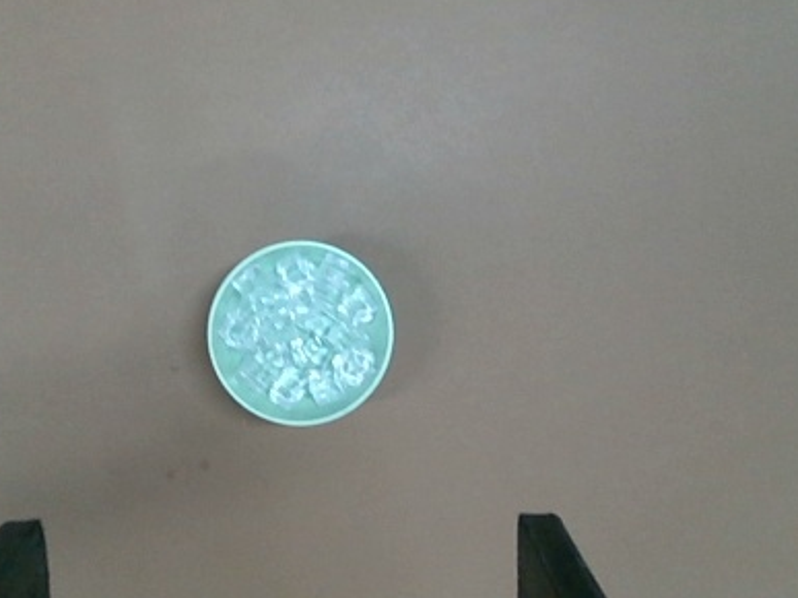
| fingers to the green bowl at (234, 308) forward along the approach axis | 16.9 in |
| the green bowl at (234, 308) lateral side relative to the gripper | left |
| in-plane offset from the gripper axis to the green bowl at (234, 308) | left by 2.4 in; down by 1.6 in |
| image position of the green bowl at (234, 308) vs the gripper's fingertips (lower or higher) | higher |
